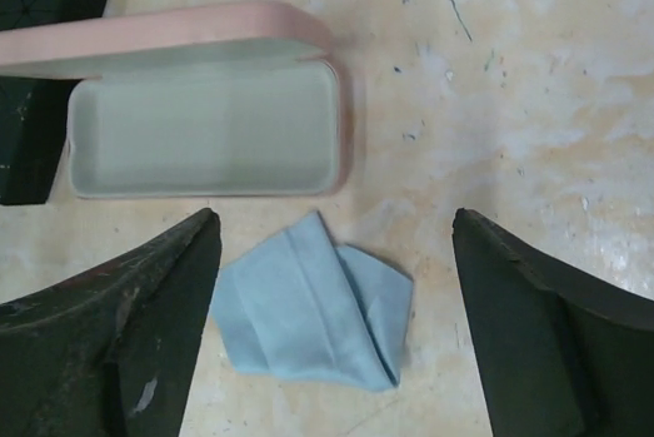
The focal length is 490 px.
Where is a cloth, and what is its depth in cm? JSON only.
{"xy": [304, 309], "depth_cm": 24.3}
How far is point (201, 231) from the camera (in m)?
0.127
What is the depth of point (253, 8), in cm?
17.6
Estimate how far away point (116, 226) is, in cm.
28.0
